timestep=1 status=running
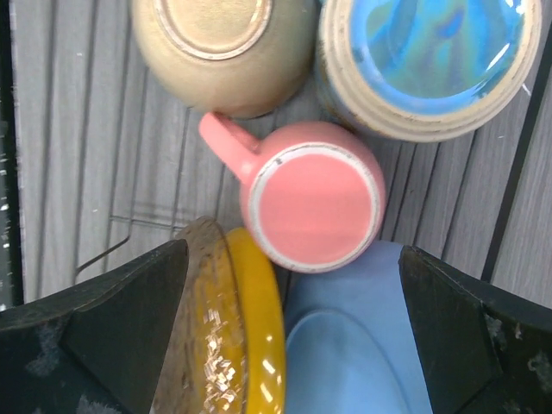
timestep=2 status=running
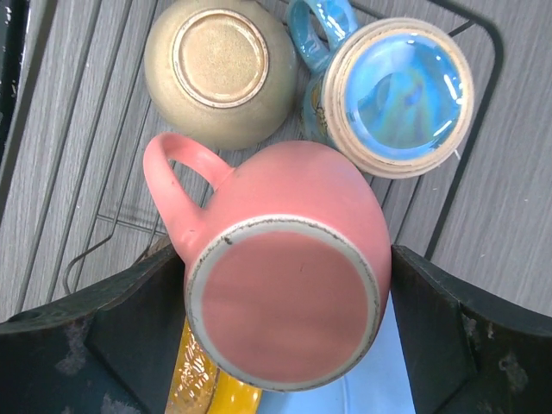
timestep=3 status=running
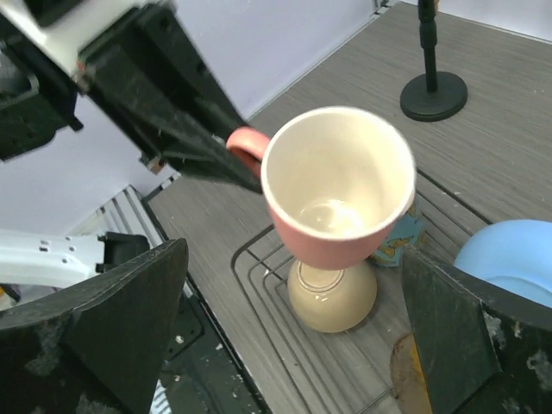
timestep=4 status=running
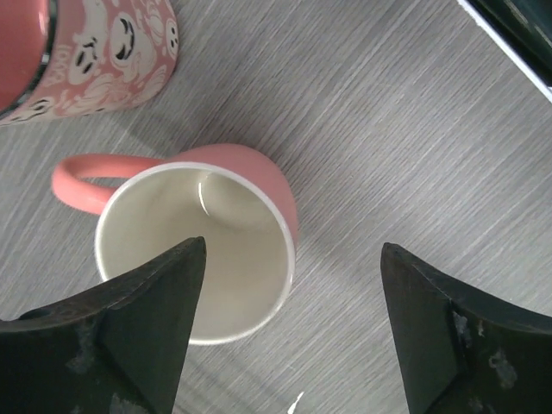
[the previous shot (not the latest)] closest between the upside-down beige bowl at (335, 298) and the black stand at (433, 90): upside-down beige bowl
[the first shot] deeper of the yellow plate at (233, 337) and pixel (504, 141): pixel (504, 141)
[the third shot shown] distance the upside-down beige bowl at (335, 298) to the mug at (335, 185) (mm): 214
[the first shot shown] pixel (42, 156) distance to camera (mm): 293
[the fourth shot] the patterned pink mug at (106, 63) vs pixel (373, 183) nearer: patterned pink mug at (106, 63)
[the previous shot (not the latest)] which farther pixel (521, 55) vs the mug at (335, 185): pixel (521, 55)
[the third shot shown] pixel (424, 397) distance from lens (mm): 337
